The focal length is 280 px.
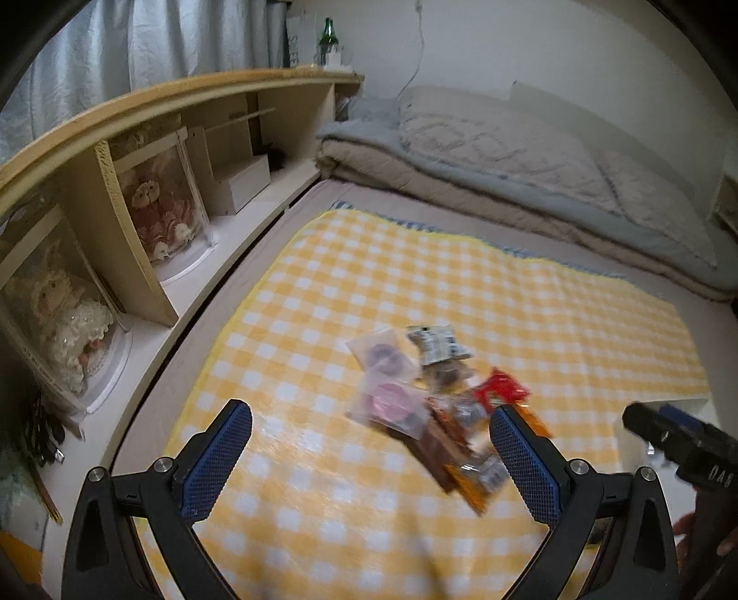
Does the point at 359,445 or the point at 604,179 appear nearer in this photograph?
the point at 359,445

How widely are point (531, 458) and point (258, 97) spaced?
1.030 meters

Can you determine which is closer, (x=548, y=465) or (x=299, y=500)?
(x=548, y=465)

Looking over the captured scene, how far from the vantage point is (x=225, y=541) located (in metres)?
0.169

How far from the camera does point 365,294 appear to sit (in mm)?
407

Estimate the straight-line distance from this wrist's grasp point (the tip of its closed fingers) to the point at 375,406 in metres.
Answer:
0.170

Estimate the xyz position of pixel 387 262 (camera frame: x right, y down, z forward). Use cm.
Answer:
(2.8, -7.3, 46.3)

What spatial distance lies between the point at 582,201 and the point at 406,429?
0.735 m

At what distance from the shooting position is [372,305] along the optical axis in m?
0.394

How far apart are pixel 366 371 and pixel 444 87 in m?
1.088

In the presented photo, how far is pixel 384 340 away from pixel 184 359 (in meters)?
0.248

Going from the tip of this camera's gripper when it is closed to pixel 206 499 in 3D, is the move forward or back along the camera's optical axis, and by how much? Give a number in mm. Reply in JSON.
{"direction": "back", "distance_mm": 67}

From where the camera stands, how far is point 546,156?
0.636 metres

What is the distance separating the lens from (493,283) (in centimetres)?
47.6

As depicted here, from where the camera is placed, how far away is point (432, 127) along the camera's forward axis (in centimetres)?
72.0

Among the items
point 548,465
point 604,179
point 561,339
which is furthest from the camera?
point 604,179

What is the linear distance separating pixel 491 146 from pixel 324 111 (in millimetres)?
495

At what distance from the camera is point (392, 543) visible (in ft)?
0.623

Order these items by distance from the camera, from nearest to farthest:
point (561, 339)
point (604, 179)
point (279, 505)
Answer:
1. point (279, 505)
2. point (561, 339)
3. point (604, 179)

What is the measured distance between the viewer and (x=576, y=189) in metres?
0.593

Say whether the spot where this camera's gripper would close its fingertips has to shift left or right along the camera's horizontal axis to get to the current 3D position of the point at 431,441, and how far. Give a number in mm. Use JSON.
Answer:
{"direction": "right", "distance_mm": 61}

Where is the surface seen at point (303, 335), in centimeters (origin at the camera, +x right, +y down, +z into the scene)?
(-7.8, 3.2, 34.2)

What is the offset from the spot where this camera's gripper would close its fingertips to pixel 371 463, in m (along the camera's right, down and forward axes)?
(0.002, 0.108, 0.113)

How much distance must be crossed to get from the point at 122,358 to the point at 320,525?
32.9 cm

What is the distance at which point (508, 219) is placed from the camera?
2.061 feet

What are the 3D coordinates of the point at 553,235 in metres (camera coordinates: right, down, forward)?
(0.461, -0.184, 0.617)
